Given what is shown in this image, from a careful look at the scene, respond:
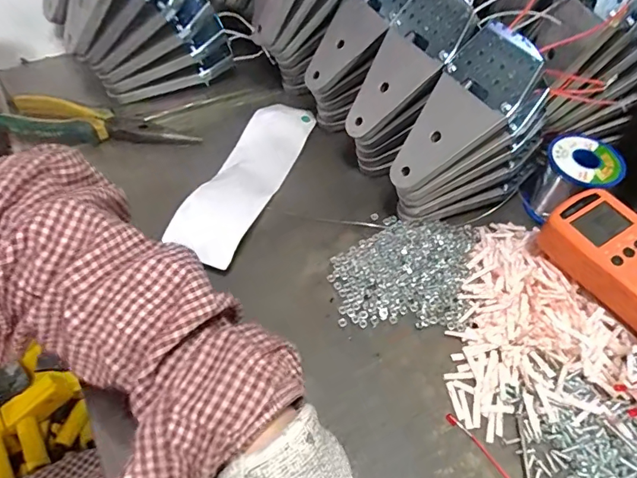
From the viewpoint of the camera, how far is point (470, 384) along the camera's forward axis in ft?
1.087

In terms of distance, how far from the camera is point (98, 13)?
458 millimetres

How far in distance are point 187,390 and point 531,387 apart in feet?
0.831

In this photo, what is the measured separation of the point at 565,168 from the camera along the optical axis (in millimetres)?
387

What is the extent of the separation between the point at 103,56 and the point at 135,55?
1.19 inches

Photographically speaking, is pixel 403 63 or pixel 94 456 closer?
pixel 403 63

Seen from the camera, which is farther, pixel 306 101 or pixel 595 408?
pixel 306 101

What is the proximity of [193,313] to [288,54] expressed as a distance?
366mm

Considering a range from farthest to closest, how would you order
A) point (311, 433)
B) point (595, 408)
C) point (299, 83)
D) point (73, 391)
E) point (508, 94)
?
point (73, 391), point (299, 83), point (508, 94), point (595, 408), point (311, 433)

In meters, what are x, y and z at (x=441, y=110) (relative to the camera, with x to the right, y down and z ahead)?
(0.100, -0.103, 0.368)

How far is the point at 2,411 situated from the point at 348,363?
0.812m

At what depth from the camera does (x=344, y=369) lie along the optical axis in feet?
1.124

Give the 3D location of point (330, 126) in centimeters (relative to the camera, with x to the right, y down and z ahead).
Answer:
(1.5, -12.0, 49.8)

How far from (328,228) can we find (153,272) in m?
0.222

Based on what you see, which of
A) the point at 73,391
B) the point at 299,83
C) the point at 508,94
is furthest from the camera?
the point at 73,391

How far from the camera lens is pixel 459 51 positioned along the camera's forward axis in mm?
365

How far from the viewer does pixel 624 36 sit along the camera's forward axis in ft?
1.136

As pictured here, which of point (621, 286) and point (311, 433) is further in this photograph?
point (621, 286)

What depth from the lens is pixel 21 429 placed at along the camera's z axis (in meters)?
0.873

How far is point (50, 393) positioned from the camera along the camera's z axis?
874 millimetres

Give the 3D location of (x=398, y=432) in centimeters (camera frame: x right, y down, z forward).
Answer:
(5.7, 13.7, 31.6)

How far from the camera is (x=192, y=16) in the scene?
1.574 ft

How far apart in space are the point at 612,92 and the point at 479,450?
0.327 m
